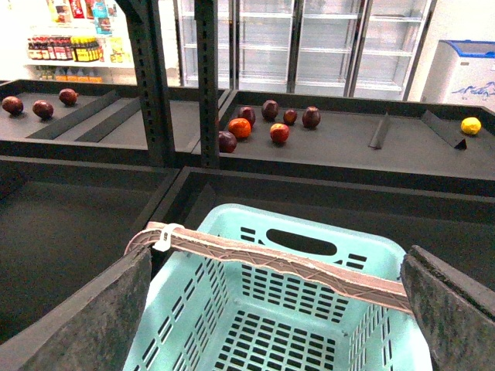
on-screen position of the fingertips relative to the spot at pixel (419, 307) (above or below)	Above.
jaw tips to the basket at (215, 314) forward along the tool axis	24 centimetres.
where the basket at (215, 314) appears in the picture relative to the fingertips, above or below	Below.
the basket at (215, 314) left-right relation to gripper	Left.
